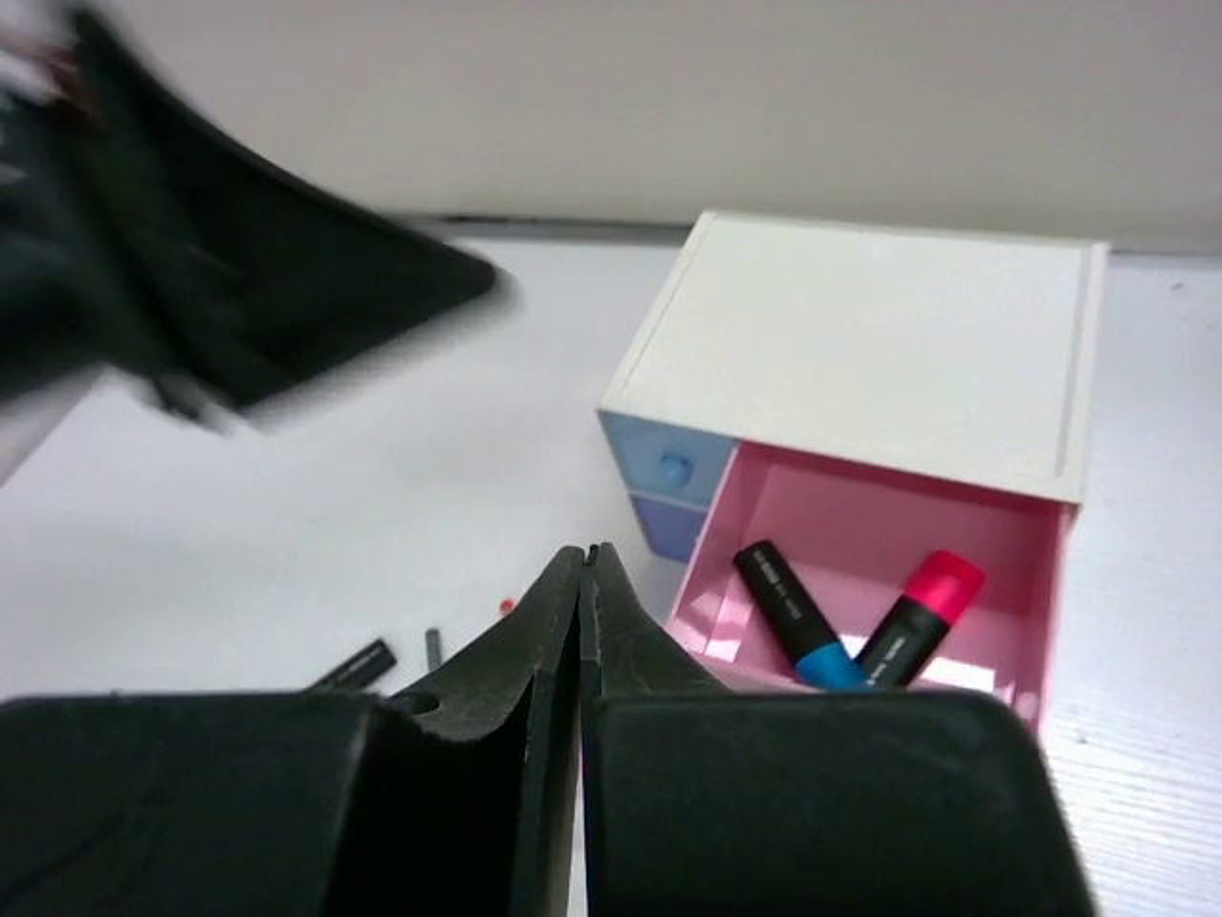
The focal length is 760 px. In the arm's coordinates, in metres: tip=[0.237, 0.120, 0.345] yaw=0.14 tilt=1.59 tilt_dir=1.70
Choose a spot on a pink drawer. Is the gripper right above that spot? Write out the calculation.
Pink drawer: at (860, 518)
Spot straight below the gripper: (749, 902)
Error right in the image ≈ 0.088 m
Error up in the image ≈ 0.161 m
Image right, in the arm's axes = (cos(yaw), sin(yaw)) = (cos(0.14), sin(0.14)) = (0.990, 0.140)
Image up, in the arm's axes = (-sin(yaw), cos(yaw)) = (-0.140, 0.990)
Move = error right × image right + error up × image up = 0.088 × (0.990, 0.140) + 0.161 × (-0.140, 0.990) = (0.065, 0.172) m
New position = tip + move = (0.237, 0.120) + (0.065, 0.172) = (0.302, 0.292) m
Length of the move = √(0.065² + 0.172²) = 0.184 m
Lined up (within 0.02 m)? 0.184 ≥ 0.02, so no
